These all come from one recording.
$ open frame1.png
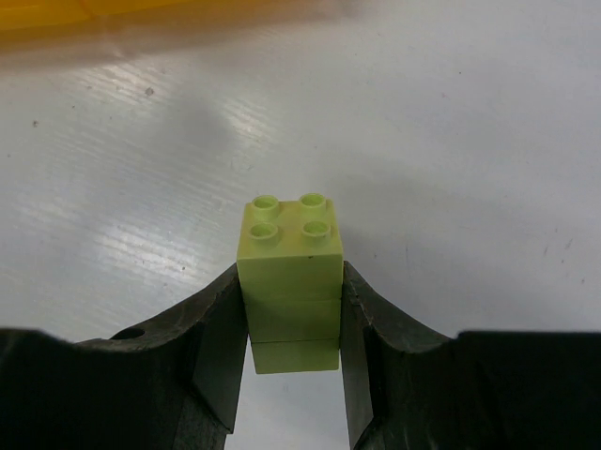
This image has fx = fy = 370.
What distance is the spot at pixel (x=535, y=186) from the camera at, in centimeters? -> Roughly 20.3 cm
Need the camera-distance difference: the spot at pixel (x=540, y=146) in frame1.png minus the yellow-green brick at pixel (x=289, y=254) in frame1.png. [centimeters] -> Roughly 8.7 cm
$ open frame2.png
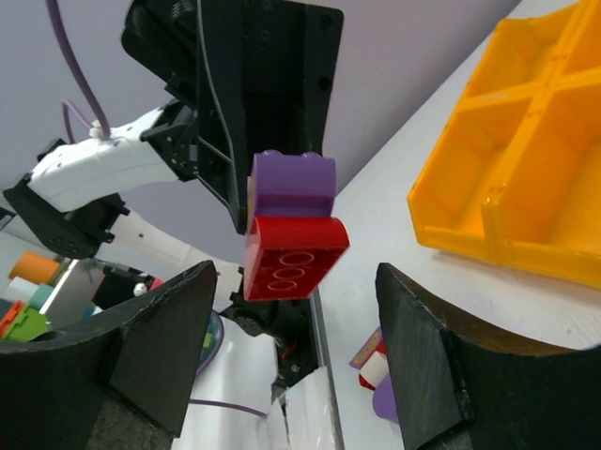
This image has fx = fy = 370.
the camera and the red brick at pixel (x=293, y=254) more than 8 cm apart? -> Yes
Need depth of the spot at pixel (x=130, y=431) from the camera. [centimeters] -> Roughly 8.0 cm
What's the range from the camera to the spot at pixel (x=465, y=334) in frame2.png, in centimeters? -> Roughly 7.6 cm
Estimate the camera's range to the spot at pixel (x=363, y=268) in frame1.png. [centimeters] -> Roughly 20.4 cm
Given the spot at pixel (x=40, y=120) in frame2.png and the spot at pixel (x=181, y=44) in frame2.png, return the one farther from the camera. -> The spot at pixel (x=40, y=120) in frame2.png
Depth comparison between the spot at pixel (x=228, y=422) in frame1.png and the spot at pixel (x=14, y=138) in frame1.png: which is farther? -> The spot at pixel (x=14, y=138) in frame1.png
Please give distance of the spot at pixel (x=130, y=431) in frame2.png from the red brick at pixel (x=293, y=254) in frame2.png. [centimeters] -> Roughly 7.0 cm
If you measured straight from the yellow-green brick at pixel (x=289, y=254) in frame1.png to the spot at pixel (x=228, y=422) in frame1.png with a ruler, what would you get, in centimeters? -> Roughly 5.1 cm
